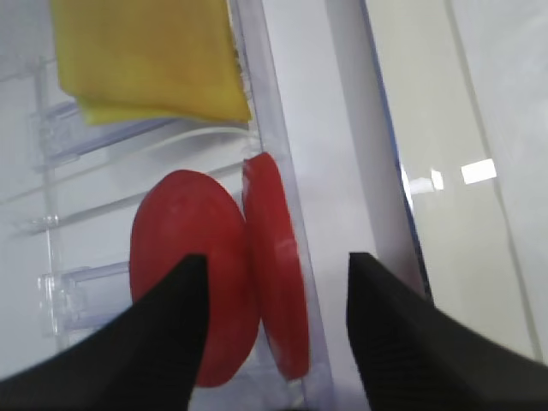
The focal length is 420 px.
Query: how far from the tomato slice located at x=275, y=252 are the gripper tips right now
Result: 1.3 cm.
